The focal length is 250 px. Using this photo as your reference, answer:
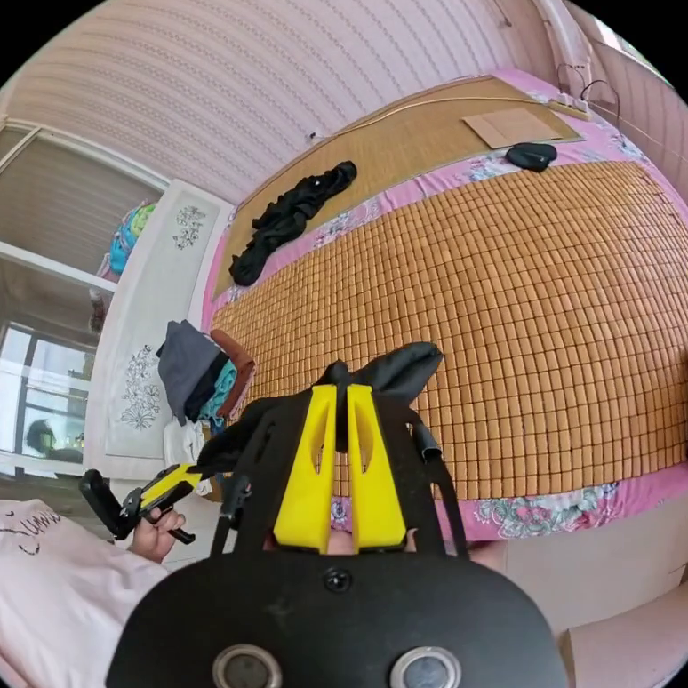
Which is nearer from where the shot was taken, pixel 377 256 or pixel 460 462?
pixel 460 462

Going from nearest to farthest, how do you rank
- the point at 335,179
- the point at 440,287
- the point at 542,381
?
1. the point at 542,381
2. the point at 440,287
3. the point at 335,179

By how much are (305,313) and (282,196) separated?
71.2 cm

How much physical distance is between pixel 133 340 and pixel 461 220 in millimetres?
1523

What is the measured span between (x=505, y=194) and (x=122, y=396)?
1.732 m

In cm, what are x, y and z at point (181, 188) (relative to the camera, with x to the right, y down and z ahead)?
(-117.8, -121.6, 144.7)

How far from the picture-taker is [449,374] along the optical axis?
0.513m

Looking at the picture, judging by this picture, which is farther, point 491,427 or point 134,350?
point 134,350

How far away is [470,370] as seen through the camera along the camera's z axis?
0.490 meters

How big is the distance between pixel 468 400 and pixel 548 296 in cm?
29.6

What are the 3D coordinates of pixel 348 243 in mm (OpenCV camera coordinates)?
(15, -352, 840)

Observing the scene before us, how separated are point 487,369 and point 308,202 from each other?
0.994 metres

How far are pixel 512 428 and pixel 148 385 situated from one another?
4.928 ft

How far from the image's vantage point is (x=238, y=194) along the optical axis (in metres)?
1.698

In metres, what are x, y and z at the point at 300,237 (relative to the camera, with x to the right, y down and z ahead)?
(-0.182, -0.464, 1.032)

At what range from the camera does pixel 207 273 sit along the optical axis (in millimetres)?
1478

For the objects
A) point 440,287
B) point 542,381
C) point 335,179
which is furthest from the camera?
point 335,179

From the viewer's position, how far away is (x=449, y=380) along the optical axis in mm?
509

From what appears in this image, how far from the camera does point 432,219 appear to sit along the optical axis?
2.195ft

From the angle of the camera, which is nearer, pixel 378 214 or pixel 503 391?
pixel 503 391

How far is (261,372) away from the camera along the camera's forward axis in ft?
2.930

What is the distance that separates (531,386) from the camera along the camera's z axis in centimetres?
40.8

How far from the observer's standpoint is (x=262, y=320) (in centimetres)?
99.1
